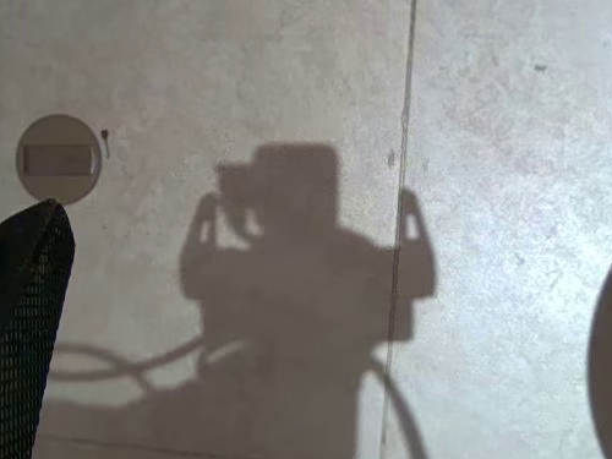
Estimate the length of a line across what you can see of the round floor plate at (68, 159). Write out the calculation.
True span ≈ 6.1 cm
Opposite edges: (16, 149), (103, 167)
Span in pixels = √((103 - 16)² + (167 - 149)²) = 89 px
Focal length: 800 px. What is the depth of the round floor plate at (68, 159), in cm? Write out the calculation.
Distance = focal length · true span / span in pixels = 800 · 6.1 / 89 = 54.8 cm
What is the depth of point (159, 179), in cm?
50.6
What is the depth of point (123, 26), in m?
0.506
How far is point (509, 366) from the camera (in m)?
0.476
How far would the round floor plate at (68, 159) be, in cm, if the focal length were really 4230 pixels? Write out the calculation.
Distance = focal length · true span / span in pixels = 4230 · 6.1 / 89 = 289.9 cm
